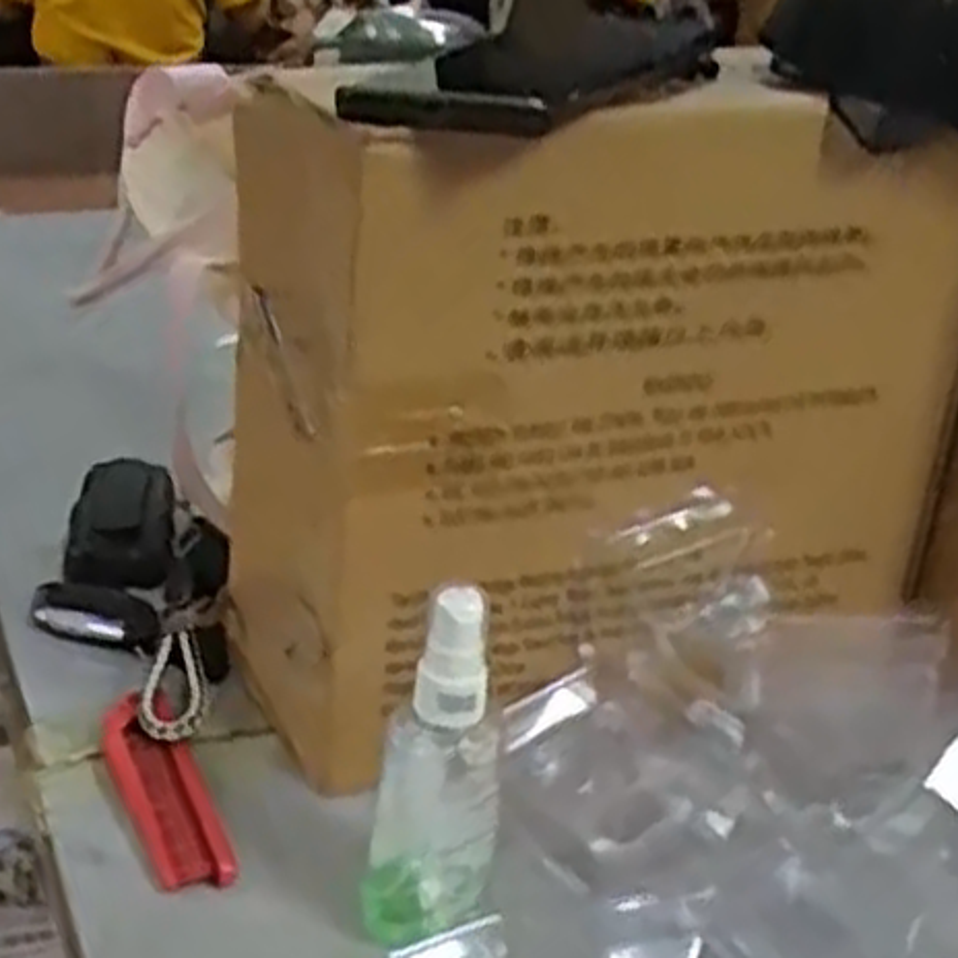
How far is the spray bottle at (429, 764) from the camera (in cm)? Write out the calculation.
Edges: (475, 585), (415, 943)
True size ≈ 12.3 cm
Size in the image = sqrt((475 - 415)^2 + (943 - 585)^2) = 363 px
Focal length ≈ 1460 px
Distance = focal length * true size / size in the image = 1460 * 12.3 / 363 = 49.5 cm
